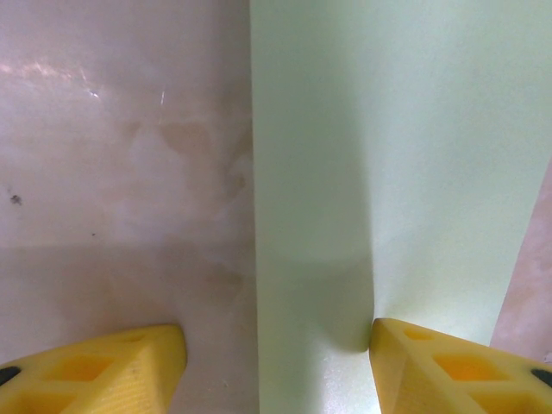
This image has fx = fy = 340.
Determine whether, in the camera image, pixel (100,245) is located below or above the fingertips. above
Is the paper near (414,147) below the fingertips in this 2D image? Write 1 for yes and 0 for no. 0
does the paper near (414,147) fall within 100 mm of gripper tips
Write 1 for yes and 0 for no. 1
